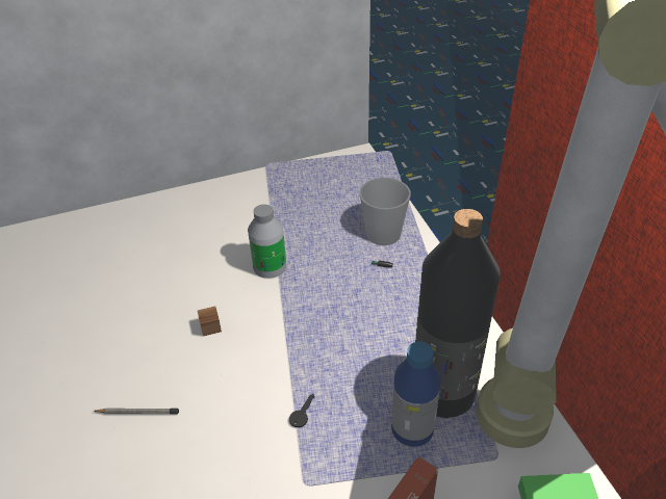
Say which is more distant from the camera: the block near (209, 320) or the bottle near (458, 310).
the block
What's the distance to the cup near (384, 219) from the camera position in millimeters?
1112 mm
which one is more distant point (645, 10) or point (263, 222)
point (263, 222)
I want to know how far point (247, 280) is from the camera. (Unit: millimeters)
1112 mm
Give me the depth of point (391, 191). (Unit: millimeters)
1162 mm
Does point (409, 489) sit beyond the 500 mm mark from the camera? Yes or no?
yes
